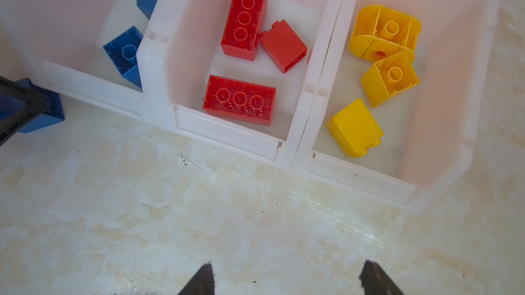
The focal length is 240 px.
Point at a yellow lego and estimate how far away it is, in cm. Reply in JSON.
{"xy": [354, 127], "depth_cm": 21.9}
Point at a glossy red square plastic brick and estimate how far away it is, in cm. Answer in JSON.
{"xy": [240, 100], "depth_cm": 23.6}
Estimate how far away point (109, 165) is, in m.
0.240
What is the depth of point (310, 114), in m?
0.174
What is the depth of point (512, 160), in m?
0.257
